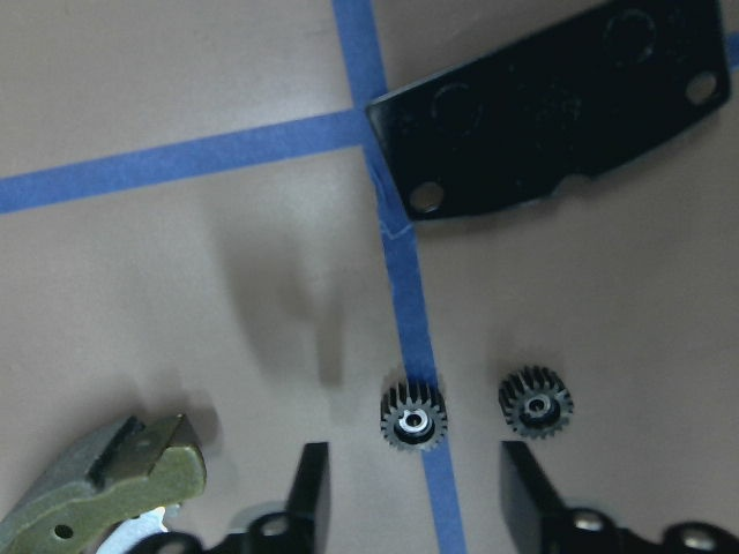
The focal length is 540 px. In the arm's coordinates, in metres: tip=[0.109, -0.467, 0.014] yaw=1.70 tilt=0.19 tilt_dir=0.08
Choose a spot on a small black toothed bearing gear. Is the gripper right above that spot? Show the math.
Small black toothed bearing gear: pixel (415, 416)
Going straight down, the gripper lands at: (411, 440)
Offset right in the picture ≈ 0.001 m
Offset up in the picture ≈ 0.007 m
Picture right, in the arm's axes = (cos(yaw), sin(yaw)) = (cos(1.70), sin(1.70)) = (-0.129, 0.992)
Picture up, in the arm's axes = (-sin(yaw), cos(yaw)) = (-0.992, -0.129)
Move = offset right × picture right + offset up × picture up = 0.001 × (-0.129, 0.992) + 0.007 × (-0.992, -0.129) = (-0.007, 0.000) m
Target = tip + move = (0.109, -0.467) + (-0.007, 0.000) = (0.102, -0.467) m
Distance to move = √((-0.007)² + 0.000²) = 0.007 m
Lined up (within 0.02 m)? 0.007 < 0.02, so yes
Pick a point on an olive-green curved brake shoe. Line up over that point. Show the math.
Olive-green curved brake shoe: pixel (104, 498)
Going straight down, the gripper lands at: (411, 440)
Offset right in the picture ≈ -0.097 m
Offset up in the picture ≈ -0.012 m
Picture right, in the arm's axes = (cos(yaw), sin(yaw)) = (cos(1.70), sin(1.70)) = (-0.129, 0.992)
Picture up, in the arm's axes = (-sin(yaw), cos(yaw)) = (-0.992, -0.129)
Move = offset right × picture right + offset up × picture up = -0.097 × (-0.129, 0.992) + (-0.012) × (-0.992, -0.129) = (0.024, -0.095) m
Target = tip + move = (0.109, -0.467) + (0.024, -0.095) = (0.133, -0.562) m
Distance to move = √(0.024² + (-0.095)²) = 0.098 m
Lined up to begin with (within 0.02 m)? 0.098 ≥ 0.02, so no
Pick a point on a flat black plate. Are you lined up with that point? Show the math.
Flat black plate: pixel (554, 110)
Going straight down, the gripper lands at: (411, 440)
Offset right in the picture ≈ 0.036 m
Offset up in the picture ≈ 0.102 m
Picture right, in the arm's axes = (cos(yaw), sin(yaw)) = (cos(1.70), sin(1.70)) = (-0.129, 0.992)
Picture up, in the arm's axes = (-sin(yaw), cos(yaw)) = (-0.992, -0.129)
Move = offset right × picture right + offset up × picture up = 0.036 × (-0.129, 0.992) + 0.102 × (-0.992, -0.129) = (-0.106, 0.023) m
Target = tip + move = (0.109, -0.467) + (-0.106, 0.023) = (0.003, -0.444) m
Distance to move = √((-0.106)² + 0.023²) = 0.108 m
Lined up (within 0.02 m)? 0.108 ≥ 0.02, so no
